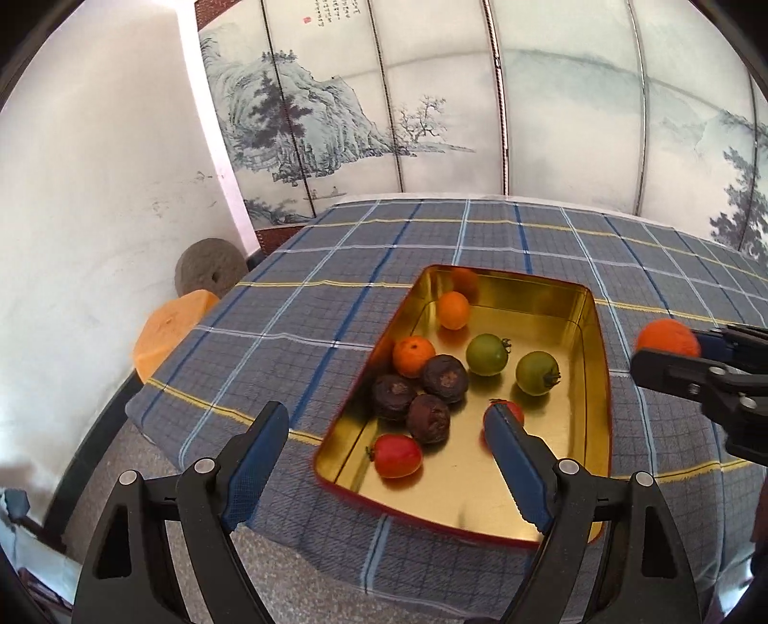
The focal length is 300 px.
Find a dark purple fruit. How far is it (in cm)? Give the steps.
Pixel: (393, 390)
Opposite edges: (372, 388), (409, 405)
Size in pixels = √((409 − 372)² + (405 − 388)²) = 41 px
Actual size ≈ 3.0 cm
Depth = focal length × actual size ÷ size in pixels = 300 × 3.0 ÷ 41 = 22.0 cm
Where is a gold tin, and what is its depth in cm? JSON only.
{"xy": [460, 495], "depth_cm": 17.4}
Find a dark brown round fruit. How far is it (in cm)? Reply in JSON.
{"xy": [444, 376], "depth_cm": 22.3}
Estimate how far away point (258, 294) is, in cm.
41.7
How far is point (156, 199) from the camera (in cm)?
106.8
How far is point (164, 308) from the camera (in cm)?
80.9
